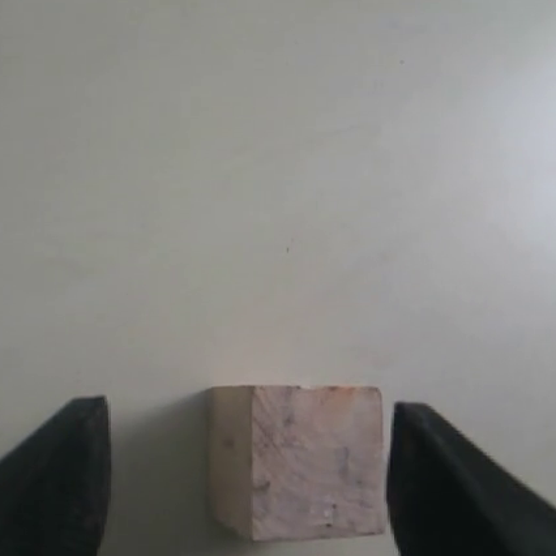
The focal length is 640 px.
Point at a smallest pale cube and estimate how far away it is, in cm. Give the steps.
Location: (298, 474)
Edge pixels: (297, 386), (297, 539)
Apparent size = 539 - 386 = 153 px
Actual size ~ 3.8 cm
Depth = focal length * actual size / apparent size = 640 * 3.8 / 153 = 15.9 cm
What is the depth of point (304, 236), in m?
0.229
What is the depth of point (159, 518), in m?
0.192
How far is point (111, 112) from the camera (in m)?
0.211
